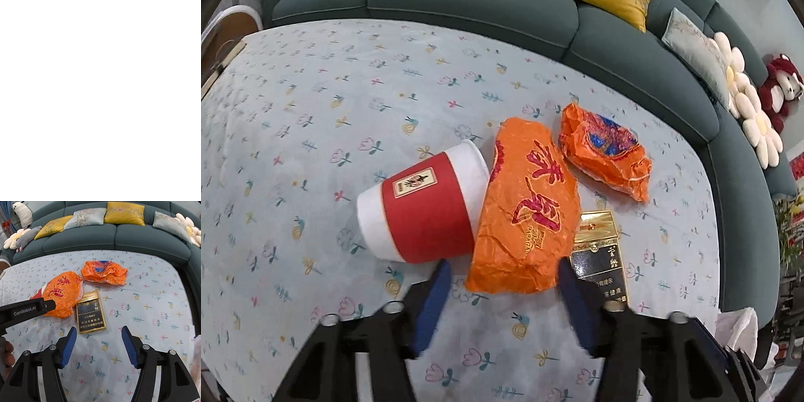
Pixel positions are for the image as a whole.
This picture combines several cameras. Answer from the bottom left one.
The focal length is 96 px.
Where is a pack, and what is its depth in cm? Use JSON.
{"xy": [91, 315], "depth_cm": 19.3}
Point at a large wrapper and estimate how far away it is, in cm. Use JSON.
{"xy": [63, 295], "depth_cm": 18.9}
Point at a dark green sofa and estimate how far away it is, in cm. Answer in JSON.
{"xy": [114, 236], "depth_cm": 58.0}
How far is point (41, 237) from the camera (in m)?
0.737
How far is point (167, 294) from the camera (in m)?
0.208
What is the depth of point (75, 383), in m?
0.136
